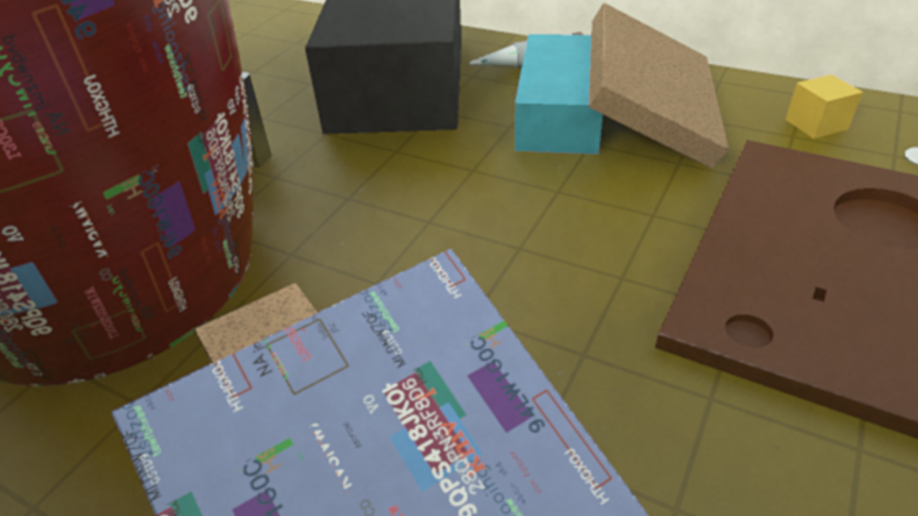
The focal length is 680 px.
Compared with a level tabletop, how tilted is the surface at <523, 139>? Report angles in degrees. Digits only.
90

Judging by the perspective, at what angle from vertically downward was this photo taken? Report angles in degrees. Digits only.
49

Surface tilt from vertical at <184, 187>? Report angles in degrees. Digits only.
7

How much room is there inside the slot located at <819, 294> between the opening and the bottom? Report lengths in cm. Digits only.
0.6

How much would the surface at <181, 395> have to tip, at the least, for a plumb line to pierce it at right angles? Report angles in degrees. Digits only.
19

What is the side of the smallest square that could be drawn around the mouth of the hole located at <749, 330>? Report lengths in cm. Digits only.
2.1

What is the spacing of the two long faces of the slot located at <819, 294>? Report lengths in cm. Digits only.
0.5

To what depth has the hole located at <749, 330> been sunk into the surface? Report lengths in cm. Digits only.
0.4

